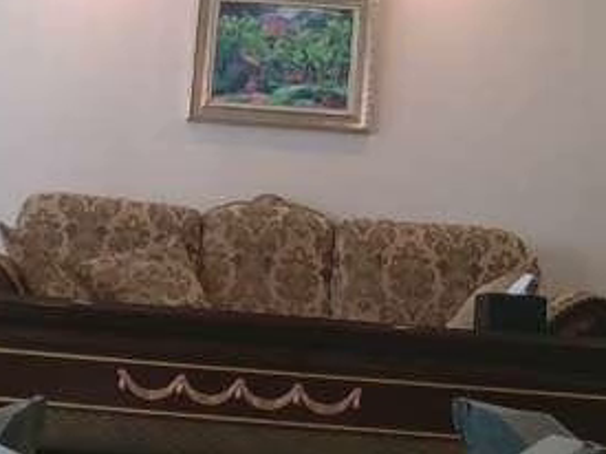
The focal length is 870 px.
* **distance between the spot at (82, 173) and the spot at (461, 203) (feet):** 5
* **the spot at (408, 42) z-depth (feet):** 13
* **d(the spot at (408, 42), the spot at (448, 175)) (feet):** 2
